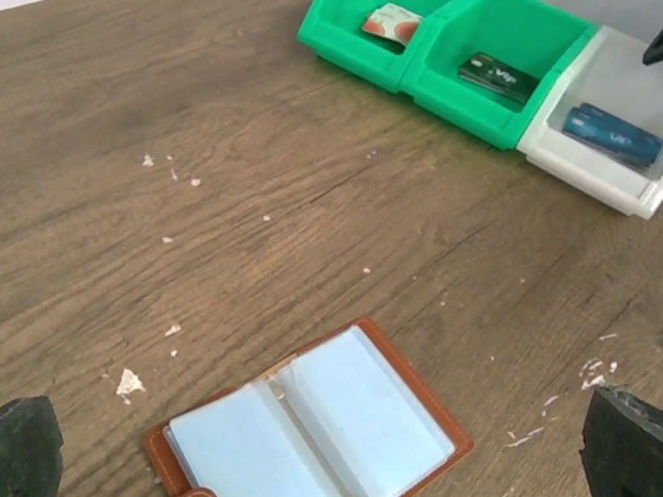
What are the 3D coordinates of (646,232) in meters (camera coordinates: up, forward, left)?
(0.014, 0.486, -0.268)

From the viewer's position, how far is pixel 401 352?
37.2cm

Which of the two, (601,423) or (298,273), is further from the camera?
(298,273)

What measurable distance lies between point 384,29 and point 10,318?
47.2 centimetres

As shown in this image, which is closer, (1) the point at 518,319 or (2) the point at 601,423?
(2) the point at 601,423

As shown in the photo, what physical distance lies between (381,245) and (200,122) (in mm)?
197

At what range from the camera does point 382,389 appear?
34.1 cm

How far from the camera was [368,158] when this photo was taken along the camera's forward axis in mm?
495

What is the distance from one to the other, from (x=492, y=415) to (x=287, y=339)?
135mm

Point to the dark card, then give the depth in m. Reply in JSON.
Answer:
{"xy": [497, 77], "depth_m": 0.604}

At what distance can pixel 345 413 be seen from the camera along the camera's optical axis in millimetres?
328

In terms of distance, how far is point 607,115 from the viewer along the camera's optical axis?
0.585m

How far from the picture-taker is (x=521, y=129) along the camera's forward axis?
0.485 metres

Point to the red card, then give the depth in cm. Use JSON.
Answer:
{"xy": [388, 23], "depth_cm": 63.0}

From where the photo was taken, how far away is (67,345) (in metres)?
0.337

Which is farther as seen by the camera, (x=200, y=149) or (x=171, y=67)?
(x=171, y=67)

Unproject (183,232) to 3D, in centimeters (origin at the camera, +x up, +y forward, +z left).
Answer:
(1.2, 40.8, 10.7)

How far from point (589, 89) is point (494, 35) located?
11.6 cm

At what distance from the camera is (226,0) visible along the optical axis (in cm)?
64.6
